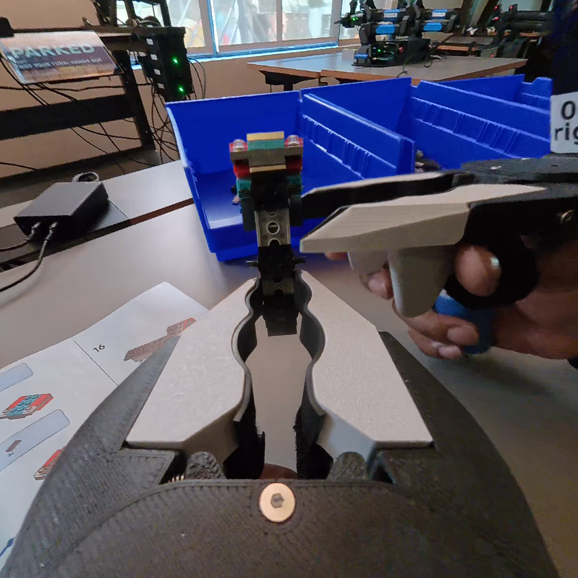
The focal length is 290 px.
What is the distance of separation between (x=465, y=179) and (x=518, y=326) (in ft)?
0.30

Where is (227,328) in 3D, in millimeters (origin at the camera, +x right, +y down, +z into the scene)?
(-21, 14, 96)

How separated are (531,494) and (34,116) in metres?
2.30

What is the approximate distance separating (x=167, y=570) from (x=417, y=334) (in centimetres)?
19.8

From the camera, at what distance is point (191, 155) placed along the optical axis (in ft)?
1.57

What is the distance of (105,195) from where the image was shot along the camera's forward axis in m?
0.42

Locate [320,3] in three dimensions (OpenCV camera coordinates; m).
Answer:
(0.286, -2.754, 3.024)

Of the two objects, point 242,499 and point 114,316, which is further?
point 114,316

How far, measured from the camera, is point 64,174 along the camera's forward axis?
167.1 cm

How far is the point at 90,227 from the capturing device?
372mm

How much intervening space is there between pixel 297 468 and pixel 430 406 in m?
0.13

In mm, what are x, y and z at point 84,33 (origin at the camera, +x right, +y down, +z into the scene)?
(-727, -896, 1053)

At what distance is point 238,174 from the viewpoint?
0.441 ft

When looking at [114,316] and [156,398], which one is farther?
[114,316]

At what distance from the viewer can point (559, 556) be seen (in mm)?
142

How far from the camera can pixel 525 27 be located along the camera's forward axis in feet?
10.21

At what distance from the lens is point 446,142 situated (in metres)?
0.50

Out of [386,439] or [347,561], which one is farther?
[386,439]

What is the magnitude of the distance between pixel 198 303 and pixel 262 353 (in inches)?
3.38

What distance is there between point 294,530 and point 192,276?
280 millimetres

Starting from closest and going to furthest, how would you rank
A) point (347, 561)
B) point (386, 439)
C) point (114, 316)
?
1. point (347, 561)
2. point (386, 439)
3. point (114, 316)

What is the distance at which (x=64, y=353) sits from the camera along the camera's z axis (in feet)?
0.72

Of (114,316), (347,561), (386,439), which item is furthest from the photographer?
(114,316)
